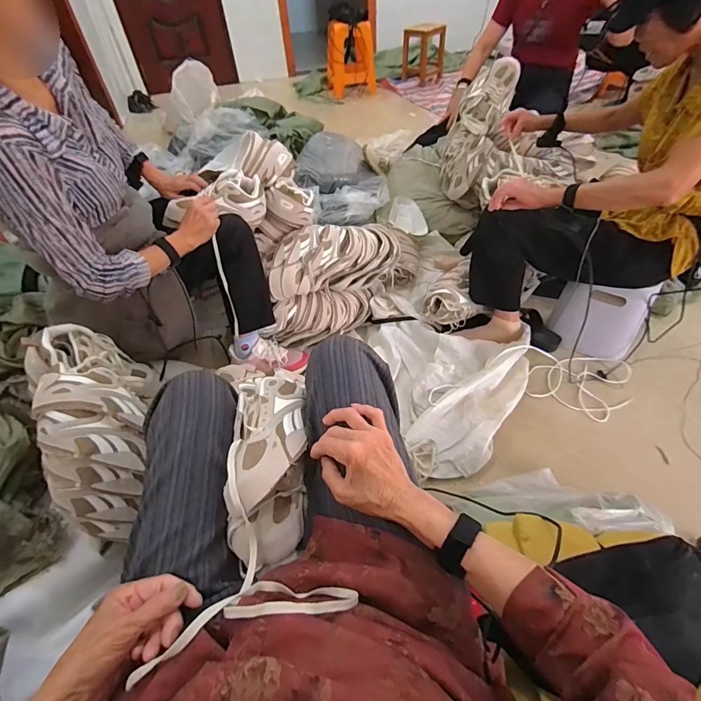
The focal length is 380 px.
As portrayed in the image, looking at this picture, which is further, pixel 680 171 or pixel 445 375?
pixel 445 375

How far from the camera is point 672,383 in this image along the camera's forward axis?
990 millimetres

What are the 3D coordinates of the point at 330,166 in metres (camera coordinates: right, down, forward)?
(-0.089, -0.817, 1.678)

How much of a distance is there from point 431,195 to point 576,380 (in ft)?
2.90

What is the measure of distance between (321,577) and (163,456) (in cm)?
25.0

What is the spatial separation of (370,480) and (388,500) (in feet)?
0.09

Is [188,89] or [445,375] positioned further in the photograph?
[188,89]

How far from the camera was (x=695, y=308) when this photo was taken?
120.2 centimetres

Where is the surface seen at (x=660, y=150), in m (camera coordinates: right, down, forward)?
(0.649, -0.417, 0.791)

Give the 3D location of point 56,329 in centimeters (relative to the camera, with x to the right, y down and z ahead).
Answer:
(-54.7, -3.9, 70.3)

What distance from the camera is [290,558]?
45.3 centimetres

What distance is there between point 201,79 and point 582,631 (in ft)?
8.75

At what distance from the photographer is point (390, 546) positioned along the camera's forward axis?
41.4 cm

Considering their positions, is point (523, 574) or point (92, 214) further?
point (92, 214)

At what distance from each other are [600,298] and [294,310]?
837 millimetres

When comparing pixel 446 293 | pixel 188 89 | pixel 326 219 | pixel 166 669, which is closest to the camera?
pixel 166 669

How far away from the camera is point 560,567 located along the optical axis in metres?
0.49

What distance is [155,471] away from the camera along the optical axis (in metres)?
0.48

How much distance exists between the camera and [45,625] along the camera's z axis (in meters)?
0.57

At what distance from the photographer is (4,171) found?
0.58 metres

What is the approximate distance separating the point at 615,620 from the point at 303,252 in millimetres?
924

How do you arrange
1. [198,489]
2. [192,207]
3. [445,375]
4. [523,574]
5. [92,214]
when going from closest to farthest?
[523,574] < [198,489] < [92,214] < [192,207] < [445,375]

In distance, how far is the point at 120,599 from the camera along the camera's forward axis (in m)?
0.37
